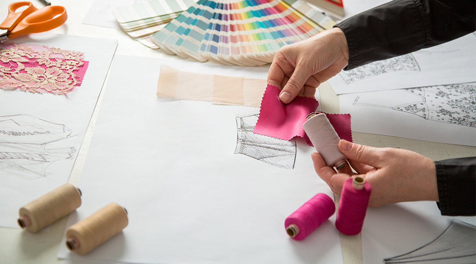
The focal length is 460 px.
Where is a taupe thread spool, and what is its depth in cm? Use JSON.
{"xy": [49, 208], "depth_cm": 49.0}
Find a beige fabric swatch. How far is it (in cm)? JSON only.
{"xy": [210, 88], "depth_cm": 69.4}
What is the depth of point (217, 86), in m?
0.698
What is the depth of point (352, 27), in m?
0.673
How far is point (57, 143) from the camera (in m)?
0.581
